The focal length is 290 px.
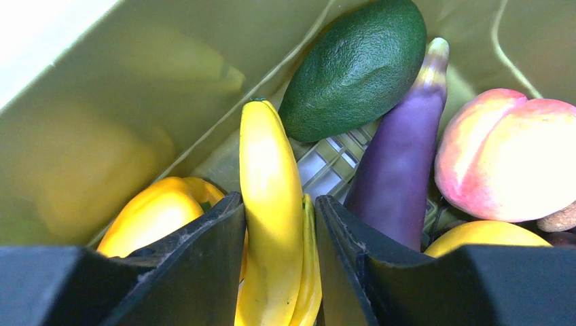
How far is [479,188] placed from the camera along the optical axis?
0.152m

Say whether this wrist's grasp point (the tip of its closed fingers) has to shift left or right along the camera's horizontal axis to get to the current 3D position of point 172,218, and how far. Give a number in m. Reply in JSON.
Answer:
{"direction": "left", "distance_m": 0.053}

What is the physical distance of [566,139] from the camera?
13.7 cm

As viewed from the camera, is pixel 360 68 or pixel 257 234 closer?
pixel 257 234

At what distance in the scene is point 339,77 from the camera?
15.0 cm

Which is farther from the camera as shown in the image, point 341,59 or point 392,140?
point 392,140

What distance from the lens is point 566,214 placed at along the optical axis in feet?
0.515

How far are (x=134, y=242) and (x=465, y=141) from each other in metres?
0.180

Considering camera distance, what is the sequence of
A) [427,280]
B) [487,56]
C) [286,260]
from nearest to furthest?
[427,280] < [286,260] < [487,56]

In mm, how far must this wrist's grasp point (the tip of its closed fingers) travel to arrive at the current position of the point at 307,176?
60

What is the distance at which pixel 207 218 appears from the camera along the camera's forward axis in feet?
0.324

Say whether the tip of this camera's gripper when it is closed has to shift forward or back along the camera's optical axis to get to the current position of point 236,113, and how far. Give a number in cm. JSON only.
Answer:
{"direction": "forward", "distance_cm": 2.0}

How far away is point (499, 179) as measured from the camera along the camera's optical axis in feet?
0.482

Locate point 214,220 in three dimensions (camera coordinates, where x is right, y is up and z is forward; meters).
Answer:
(-0.022, -0.018, 0.092)

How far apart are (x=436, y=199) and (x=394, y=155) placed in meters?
0.060

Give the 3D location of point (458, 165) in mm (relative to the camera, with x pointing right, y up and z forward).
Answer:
(95, -2, 160)

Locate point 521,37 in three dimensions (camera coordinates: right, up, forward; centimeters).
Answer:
(12.4, 6.5, 15.2)

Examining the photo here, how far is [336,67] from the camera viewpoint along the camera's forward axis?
0.491 feet

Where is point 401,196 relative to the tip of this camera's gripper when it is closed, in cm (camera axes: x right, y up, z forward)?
(6.6, -0.1, 1.1)

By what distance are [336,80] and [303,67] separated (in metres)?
0.022

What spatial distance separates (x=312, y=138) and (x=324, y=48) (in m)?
0.051

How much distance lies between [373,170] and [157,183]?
12.1 cm

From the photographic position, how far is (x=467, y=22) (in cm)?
16.1

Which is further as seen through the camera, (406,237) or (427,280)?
(406,237)

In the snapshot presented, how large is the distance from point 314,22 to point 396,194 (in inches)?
3.97

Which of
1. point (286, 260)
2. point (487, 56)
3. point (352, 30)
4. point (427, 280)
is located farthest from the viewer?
point (487, 56)

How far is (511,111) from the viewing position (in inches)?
6.01
